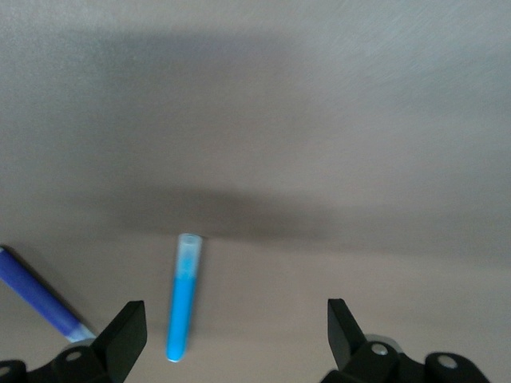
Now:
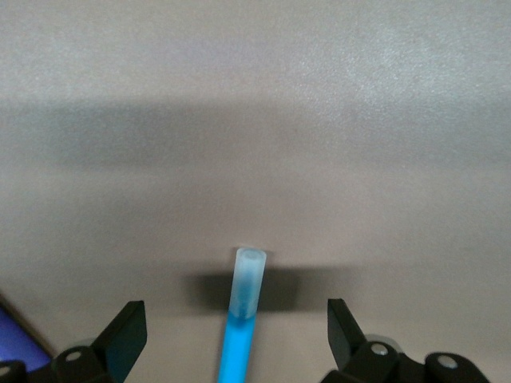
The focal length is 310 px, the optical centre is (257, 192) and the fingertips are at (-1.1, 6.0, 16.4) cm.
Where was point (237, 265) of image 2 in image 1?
[178, 245]
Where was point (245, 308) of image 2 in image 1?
[187, 274]
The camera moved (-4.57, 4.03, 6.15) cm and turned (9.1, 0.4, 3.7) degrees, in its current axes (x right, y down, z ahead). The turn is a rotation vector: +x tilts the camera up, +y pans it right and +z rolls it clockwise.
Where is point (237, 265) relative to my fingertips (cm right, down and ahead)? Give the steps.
In image 1: (178, 245)
Lens distortion: small
With the camera's turn undone = (178, 245) rotated by (-9.1, -0.4, -3.7) degrees = (178, 303)
Disparity in x = 178 - 237 = -59 px
Pixels from centre = 178 - 257 = -79 px
Depth = (focal length * move right - pixels from centre * move ahead) / disparity = (310 * (-4.57) - (-79) * 6.15) / (-59) = (-1416.7 - (-485.85)) / (-59) = -930.85 / (-59) = 15.8 cm
Right of the camera = (x - centre x) * depth / focal length = (237 - 257) * 15.8 / 310 = -1.0 cm
Down from the camera = (y - centre y) * depth / focal length = (265 - 192) * 15.8 / 310 = 3.7 cm
From the fingertips = (right, down, depth) - fingertips = (-1.0, 3.7, 15.8) - (-1.1, 6.0, 16.4) = (0.1, -2.3, -0.6) cm
Would closing now pinch that exact spot? no
